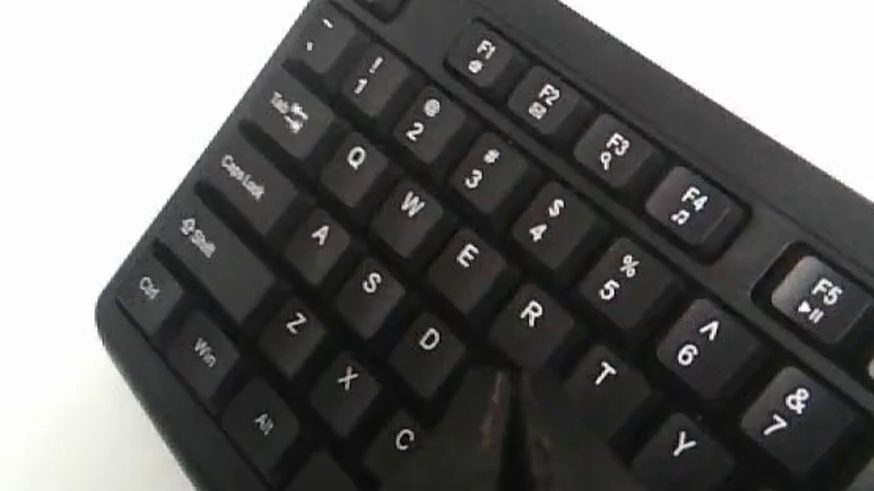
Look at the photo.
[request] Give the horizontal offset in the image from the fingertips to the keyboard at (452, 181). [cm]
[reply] Left: 1.2 centimetres.
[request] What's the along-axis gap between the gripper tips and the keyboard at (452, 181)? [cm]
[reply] 6.4 centimetres.
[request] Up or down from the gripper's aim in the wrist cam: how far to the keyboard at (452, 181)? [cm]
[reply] Up: 2.8 centimetres.
